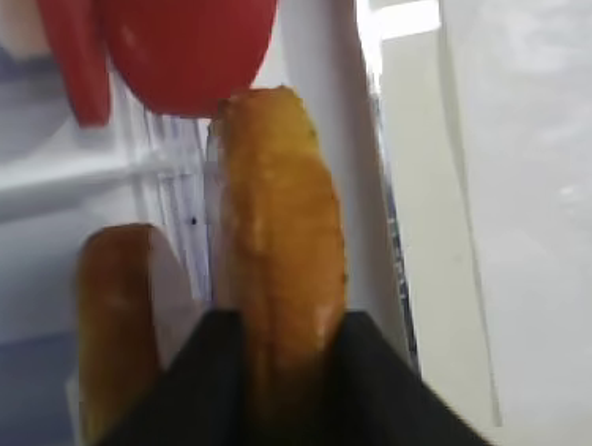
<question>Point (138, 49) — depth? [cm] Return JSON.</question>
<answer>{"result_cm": 21.8}</answer>
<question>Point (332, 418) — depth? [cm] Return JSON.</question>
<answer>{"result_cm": 11.1}</answer>
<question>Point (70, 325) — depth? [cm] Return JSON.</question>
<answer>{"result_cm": 25.4}</answer>
